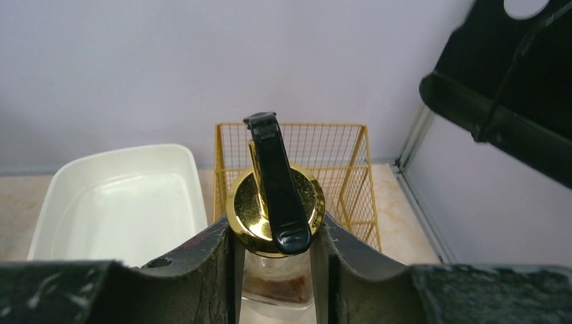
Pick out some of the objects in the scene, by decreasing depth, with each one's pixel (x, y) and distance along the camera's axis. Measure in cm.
1. gold wire basket: [338, 155]; 78.9 cm
2. white plastic tray: [134, 206]; 63.2 cm

